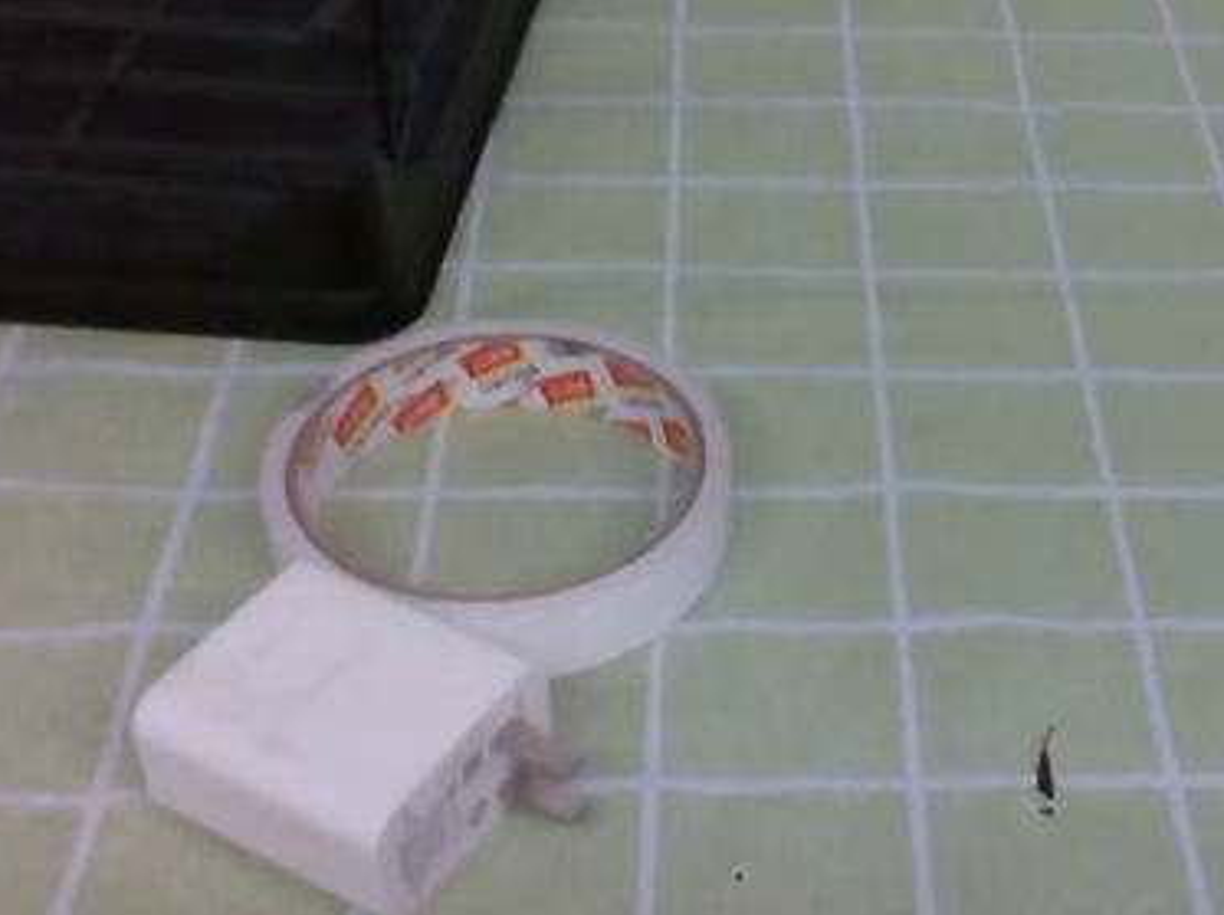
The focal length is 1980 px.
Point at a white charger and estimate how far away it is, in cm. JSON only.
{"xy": [339, 729], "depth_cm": 34.1}
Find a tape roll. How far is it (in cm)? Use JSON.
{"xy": [428, 375], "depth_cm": 44.3}
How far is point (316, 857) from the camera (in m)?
0.340
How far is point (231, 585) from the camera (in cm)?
40.4
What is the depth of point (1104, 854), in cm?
36.7
